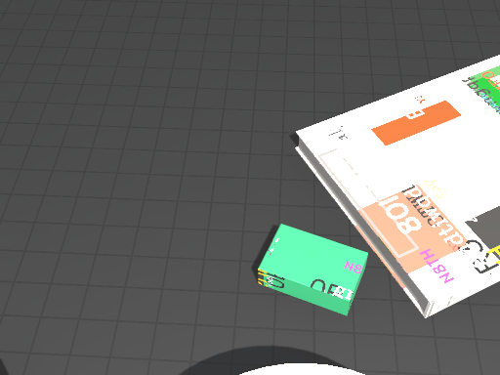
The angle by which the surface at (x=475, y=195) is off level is 0 degrees.
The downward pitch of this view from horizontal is 50 degrees.
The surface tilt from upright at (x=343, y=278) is 90 degrees.
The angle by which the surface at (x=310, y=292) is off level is 89 degrees.
